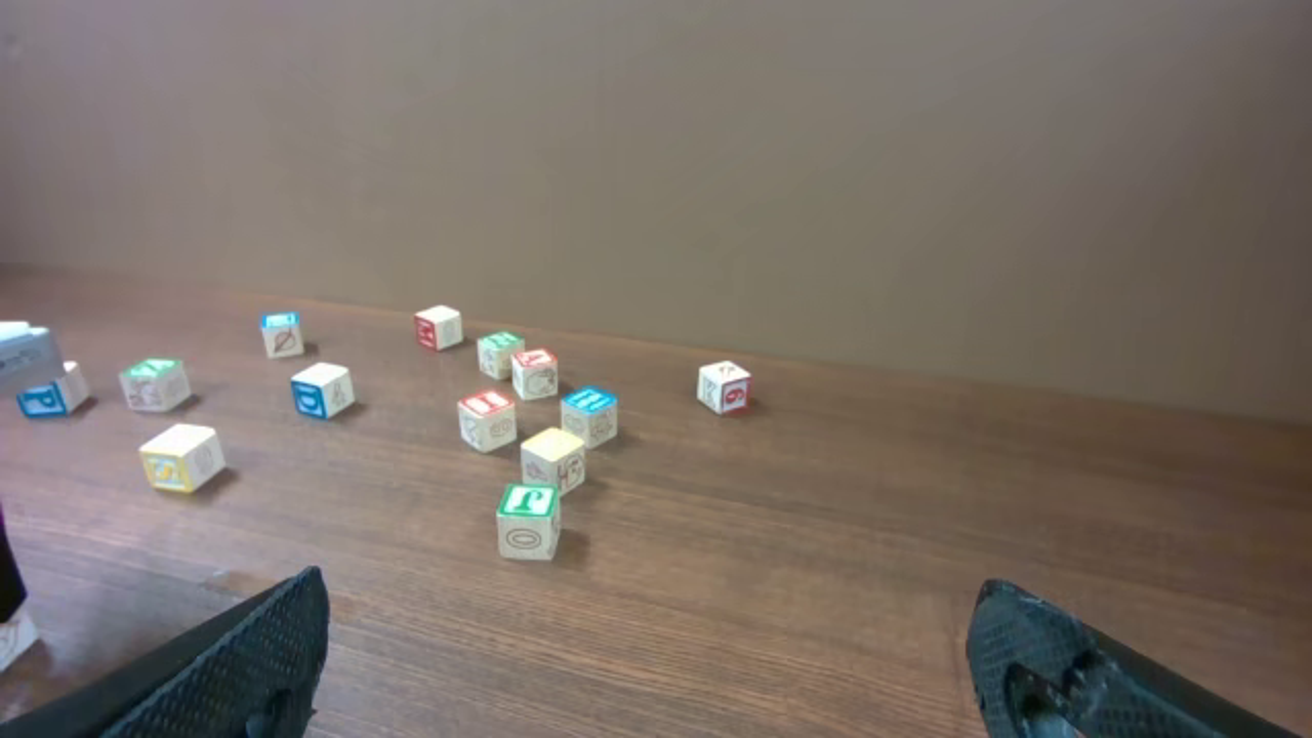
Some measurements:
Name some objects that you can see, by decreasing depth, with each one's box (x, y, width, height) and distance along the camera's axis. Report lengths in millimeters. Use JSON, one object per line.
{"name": "alphabet block", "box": [414, 305, 49, 46], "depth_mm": 604}
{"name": "alphabet block", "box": [260, 312, 43, 47], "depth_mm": 584}
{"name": "alphabet block", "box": [478, 332, 47, 47], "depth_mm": 555}
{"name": "alphabet block", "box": [512, 348, 46, 52], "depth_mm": 528}
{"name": "alphabet block", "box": [697, 361, 55, 53], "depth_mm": 516}
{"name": "alphabet block", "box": [119, 359, 72, 53], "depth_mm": 493}
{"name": "alphabet block", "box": [16, 361, 74, 57], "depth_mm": 488}
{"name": "alphabet block", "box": [291, 363, 64, 55], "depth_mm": 487}
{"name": "alphabet block", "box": [562, 387, 55, 62], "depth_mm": 461}
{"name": "alphabet block", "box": [457, 392, 60, 61], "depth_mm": 457}
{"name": "alphabet block", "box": [521, 428, 65, 68], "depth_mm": 409}
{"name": "alphabet block", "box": [139, 424, 86, 68], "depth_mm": 401}
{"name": "alphabet block", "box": [496, 484, 66, 76], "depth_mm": 356}

